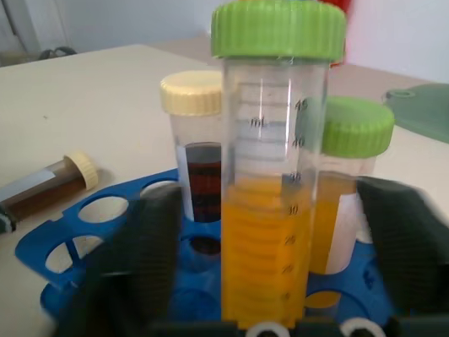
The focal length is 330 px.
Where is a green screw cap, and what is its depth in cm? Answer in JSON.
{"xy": [262, 26], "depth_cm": 7.1}
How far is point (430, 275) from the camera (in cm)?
7.5
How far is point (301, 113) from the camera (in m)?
0.084
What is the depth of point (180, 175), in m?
0.156
